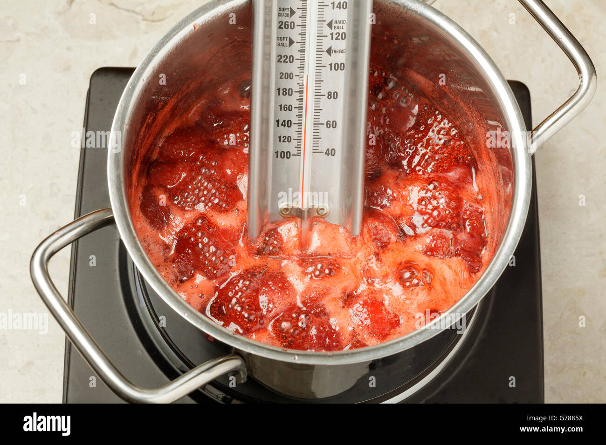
I need the width of the whole strawberry in jam at column 248, row 298.
Answer: 3.0cm.
The black induction cooktop at column 183, row 347: how wide?
Answer: 26.0cm.
For a two-finger grasp, how wide is the strawberry at column 429, row 145?
Answer: 3.7cm.
Need to know how long the pot handle at column 91, row 344 is before moving on.
Answer: 9.3cm.
